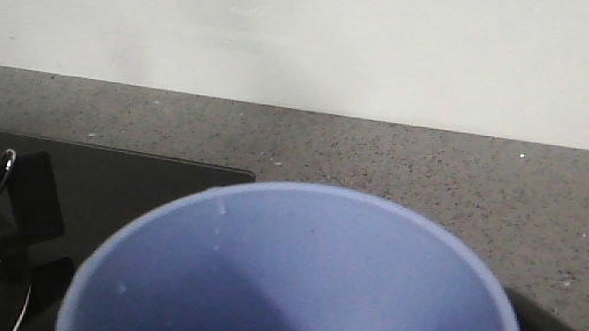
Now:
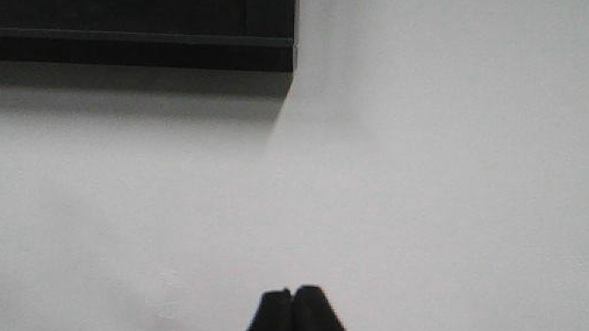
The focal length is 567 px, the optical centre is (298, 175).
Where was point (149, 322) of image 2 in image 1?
[219, 19]
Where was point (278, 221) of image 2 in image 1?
out of view
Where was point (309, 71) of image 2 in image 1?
out of view
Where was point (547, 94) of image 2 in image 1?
out of view
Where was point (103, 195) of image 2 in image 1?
out of view
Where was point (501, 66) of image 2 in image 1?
out of view
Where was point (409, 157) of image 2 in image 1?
out of view
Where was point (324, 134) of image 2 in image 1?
out of view
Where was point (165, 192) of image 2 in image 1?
out of view
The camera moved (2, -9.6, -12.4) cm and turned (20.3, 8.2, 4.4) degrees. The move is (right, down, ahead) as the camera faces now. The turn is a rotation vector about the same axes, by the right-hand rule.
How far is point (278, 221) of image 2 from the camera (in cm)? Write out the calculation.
Same point in image 1: out of view, so can't triangulate
Depth by eye ≈ 51.8 cm
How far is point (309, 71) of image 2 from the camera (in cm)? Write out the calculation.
Same point in image 1: out of view, so can't triangulate
Depth by eye ≈ 49.0 cm
